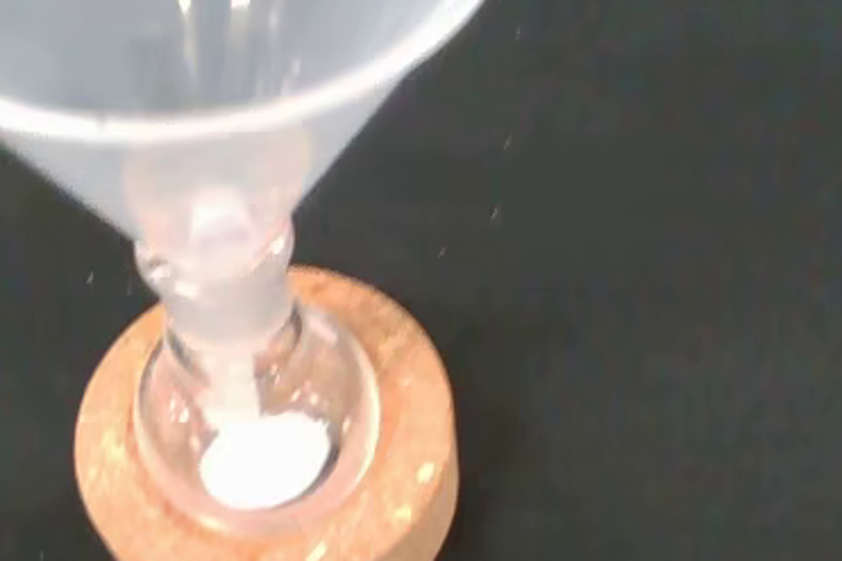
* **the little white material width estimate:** 17mm
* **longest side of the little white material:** 26mm
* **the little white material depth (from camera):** 272mm
